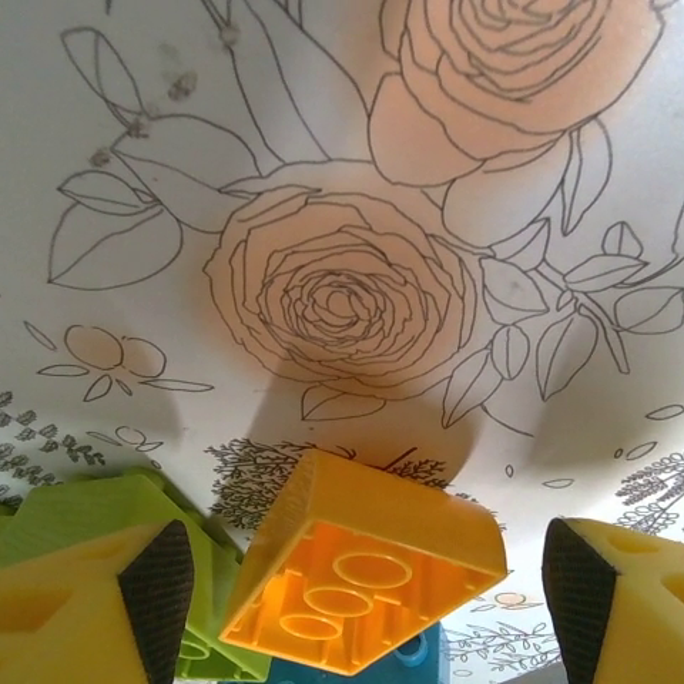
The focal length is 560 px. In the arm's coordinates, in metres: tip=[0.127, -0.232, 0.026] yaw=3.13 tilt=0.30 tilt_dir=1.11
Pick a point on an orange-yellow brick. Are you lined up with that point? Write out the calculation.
Orange-yellow brick: at (361, 556)
Going straight down, the gripper lands at: (366, 546)
Error right in the picture ≈ -0.001 m
Error up in the picture ≈ -0.004 m
Picture right, in the arm's axes = (cos(yaw), sin(yaw)) = (cos(3.13), sin(3.13)) = (-1.000, 0.012)
Picture up, in the arm's axes = (-sin(yaw), cos(yaw)) = (-0.012, -1.000)
Move = error right × picture right + error up × picture up = -0.001 × (-1.000, 0.012) + (-0.004) × (-0.012, -1.000) = (0.001, 0.004) m
Goal = tip + move = (0.127, -0.232) + (0.001, 0.004) = (0.128, -0.228) m
Distance to move = √(0.001² + 0.004²) = 0.004 m
Lined up (within 0.02 m)? 0.004 < 0.02, so yes
